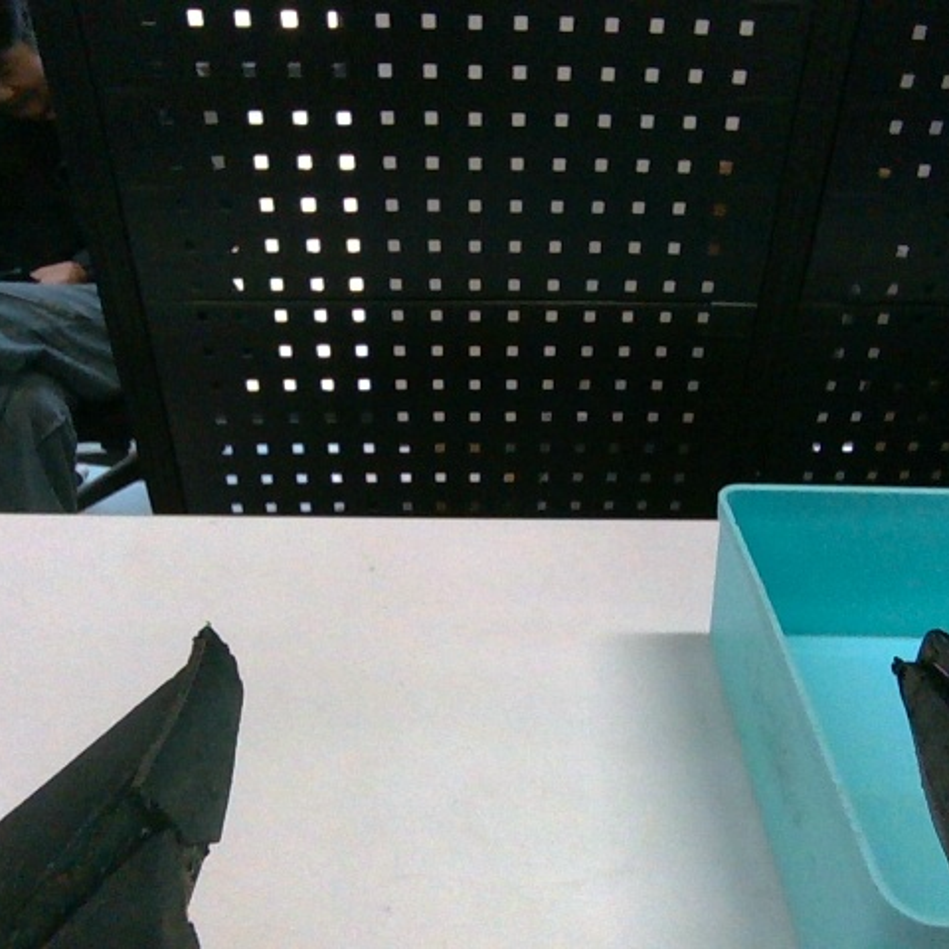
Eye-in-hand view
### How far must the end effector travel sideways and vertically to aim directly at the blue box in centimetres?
10.2 centimeters right, 15.7 centimeters down

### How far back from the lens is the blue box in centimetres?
28.1 centimeters

